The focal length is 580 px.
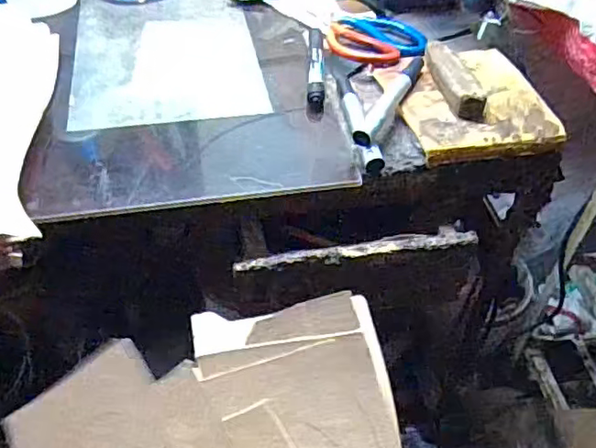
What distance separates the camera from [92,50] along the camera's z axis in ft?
1.99

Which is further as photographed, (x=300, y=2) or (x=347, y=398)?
(x=300, y=2)

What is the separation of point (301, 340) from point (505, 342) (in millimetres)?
762

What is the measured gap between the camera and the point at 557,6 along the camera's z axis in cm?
67.6

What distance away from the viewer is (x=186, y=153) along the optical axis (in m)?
0.51

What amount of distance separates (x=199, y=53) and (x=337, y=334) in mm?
397

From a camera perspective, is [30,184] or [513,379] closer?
[30,184]

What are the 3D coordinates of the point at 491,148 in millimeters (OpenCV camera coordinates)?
(171, -67, 512)

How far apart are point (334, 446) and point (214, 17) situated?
0.53 metres

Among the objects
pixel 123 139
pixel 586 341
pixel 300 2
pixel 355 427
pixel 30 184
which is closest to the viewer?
pixel 355 427

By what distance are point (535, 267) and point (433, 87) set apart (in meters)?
0.54

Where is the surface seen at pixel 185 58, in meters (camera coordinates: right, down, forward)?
(-0.118, -0.174, 0.613)

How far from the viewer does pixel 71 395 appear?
348 mm

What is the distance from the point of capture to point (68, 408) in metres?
0.35

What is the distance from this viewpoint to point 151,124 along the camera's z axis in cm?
53.5

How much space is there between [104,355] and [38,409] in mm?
54

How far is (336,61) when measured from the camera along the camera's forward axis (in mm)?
607

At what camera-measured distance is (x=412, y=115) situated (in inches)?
21.00

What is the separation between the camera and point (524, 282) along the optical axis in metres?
1.00

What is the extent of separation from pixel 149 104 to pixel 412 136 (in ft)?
0.81

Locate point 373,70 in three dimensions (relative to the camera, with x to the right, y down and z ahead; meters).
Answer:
(0.077, -0.157, 0.594)

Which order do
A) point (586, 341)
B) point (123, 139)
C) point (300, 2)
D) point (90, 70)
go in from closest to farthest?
point (123, 139) < point (90, 70) < point (300, 2) < point (586, 341)

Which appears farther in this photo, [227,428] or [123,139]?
[123,139]
